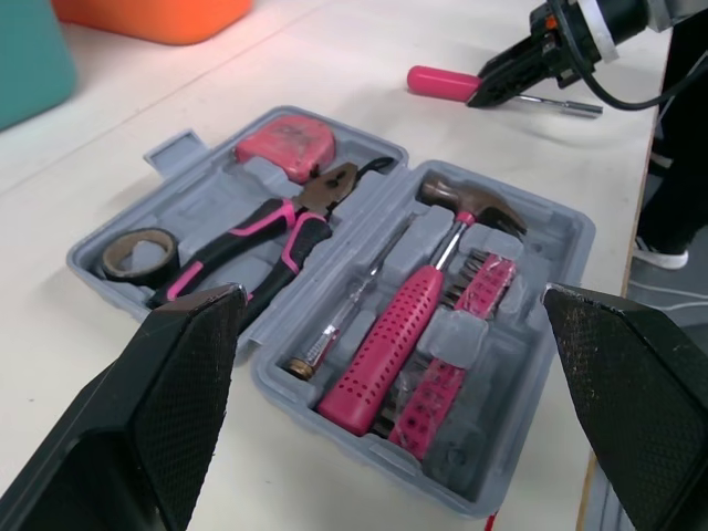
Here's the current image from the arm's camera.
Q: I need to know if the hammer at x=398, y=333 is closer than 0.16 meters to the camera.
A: No
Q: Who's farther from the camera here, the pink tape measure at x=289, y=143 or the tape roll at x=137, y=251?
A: I think the pink tape measure.
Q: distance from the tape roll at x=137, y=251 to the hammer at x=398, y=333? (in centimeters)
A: It's about 16.2 centimeters.
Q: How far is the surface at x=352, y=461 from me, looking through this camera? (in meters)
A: Estimated at 0.198 meters.
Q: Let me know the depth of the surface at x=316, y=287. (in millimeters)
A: Estimated at 235 millimeters.
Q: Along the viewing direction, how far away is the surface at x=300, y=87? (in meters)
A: It's about 0.411 meters away.
